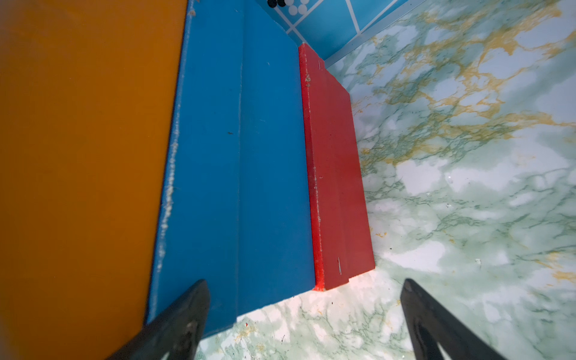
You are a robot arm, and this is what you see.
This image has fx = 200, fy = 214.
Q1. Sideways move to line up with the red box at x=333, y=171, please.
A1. 3.6 cm to the right

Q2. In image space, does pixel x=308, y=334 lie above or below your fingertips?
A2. Below

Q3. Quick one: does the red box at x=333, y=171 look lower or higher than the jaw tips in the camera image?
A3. Higher

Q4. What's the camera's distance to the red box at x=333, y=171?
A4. Roughly 21.9 cm

